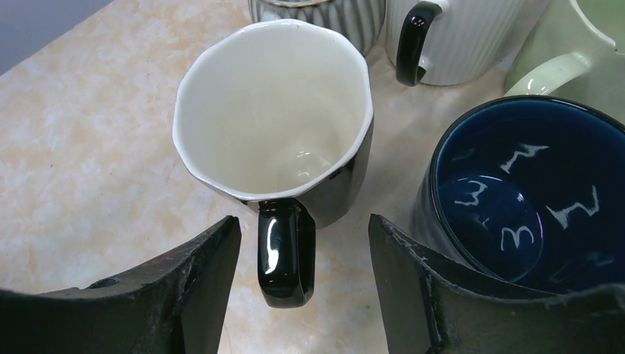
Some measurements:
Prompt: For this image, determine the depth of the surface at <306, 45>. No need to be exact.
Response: 15 centimeters

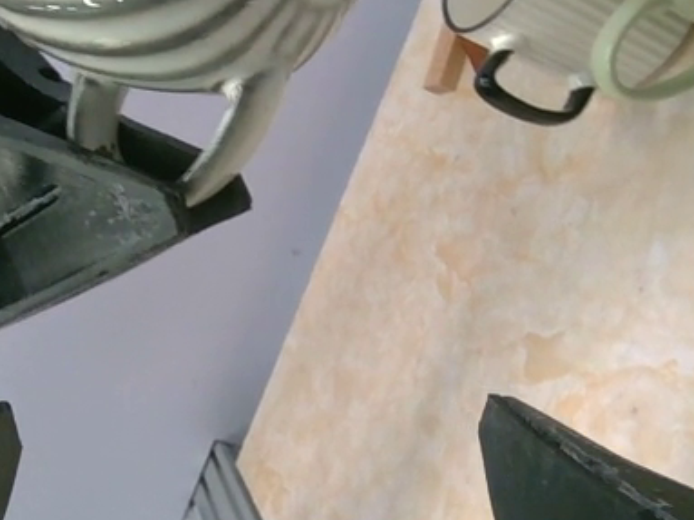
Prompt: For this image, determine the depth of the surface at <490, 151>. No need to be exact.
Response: 53 centimeters

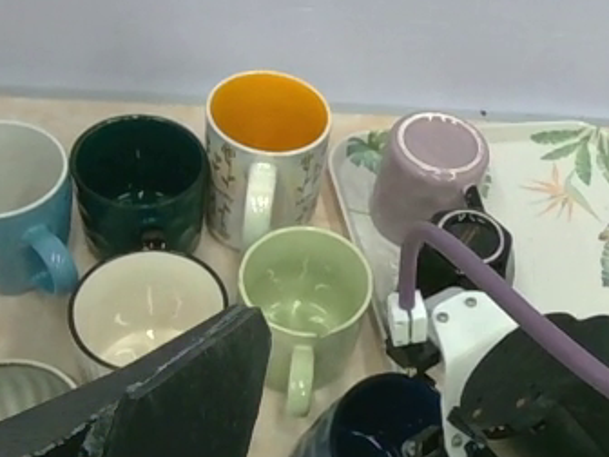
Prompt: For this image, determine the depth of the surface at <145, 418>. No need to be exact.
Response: 10 centimeters

